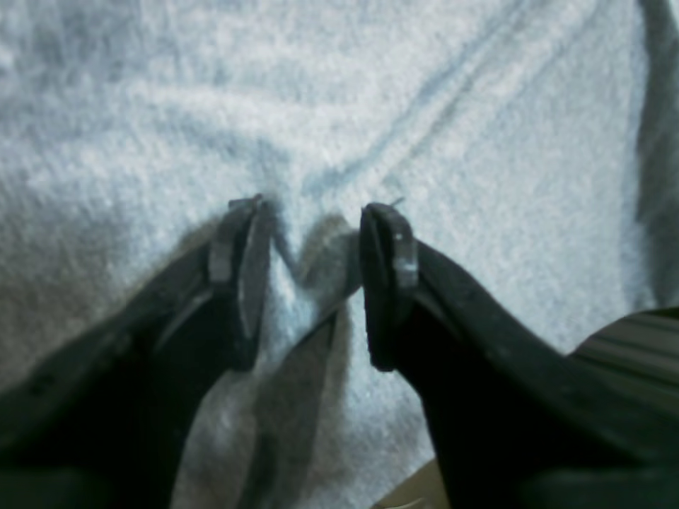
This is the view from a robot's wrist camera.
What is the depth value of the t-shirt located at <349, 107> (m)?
0.125 metres
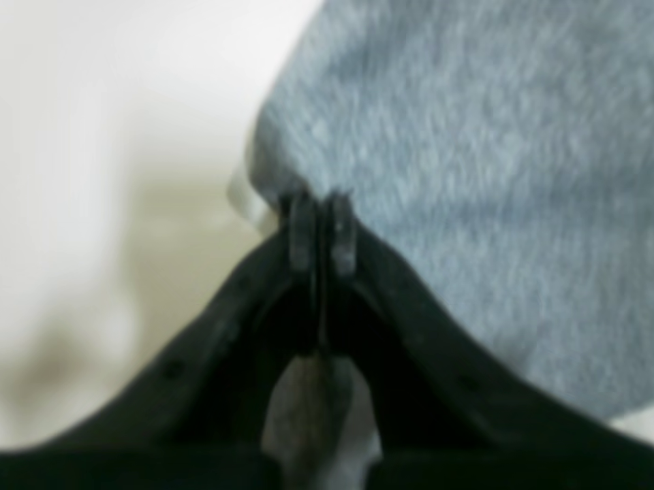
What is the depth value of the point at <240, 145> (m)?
0.119 metres
